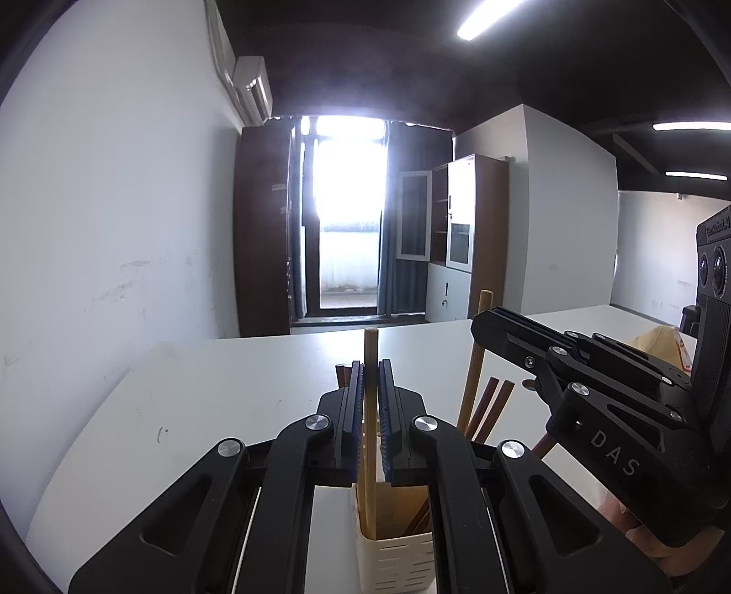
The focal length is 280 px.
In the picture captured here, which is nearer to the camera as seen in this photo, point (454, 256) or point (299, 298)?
point (454, 256)

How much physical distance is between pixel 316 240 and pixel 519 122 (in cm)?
239.2

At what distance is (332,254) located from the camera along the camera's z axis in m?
3.176

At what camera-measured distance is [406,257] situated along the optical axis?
3007 mm

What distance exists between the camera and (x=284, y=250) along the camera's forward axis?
2.036 metres

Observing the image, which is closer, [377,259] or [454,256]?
[454,256]

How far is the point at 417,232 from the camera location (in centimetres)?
292.7

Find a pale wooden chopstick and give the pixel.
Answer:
[370,341]

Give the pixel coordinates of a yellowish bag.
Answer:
(658, 338)

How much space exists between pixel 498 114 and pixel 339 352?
2639 mm

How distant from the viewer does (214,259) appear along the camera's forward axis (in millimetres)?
1506

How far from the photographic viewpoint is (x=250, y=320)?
211.7 cm

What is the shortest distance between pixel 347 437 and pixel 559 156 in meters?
2.745

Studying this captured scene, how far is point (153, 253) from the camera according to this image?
79.2cm

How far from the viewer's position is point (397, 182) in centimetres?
283.6

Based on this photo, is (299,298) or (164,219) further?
(299,298)

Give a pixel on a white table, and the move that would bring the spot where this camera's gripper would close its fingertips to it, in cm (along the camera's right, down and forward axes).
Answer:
(206, 402), offset (-34.6, 18.0, 36.8)

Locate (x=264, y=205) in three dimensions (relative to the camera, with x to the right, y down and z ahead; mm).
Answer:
(-780, -716, 1914)

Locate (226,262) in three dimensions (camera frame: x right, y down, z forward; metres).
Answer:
(-0.990, -0.272, 1.761)

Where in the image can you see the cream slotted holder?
(395, 555)

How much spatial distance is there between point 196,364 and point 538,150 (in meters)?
2.616
